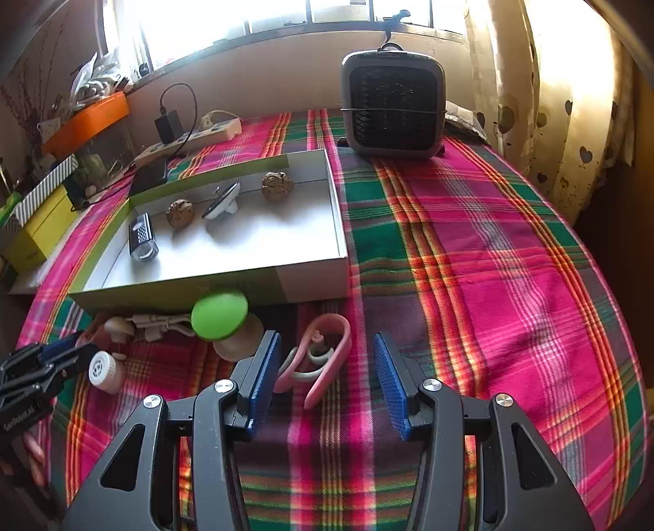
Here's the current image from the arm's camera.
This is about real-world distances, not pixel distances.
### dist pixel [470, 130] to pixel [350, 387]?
428 mm

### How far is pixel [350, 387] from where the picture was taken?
120 mm

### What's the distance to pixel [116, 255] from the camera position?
207 mm

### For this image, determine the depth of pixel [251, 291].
139 mm

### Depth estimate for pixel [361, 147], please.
268 mm

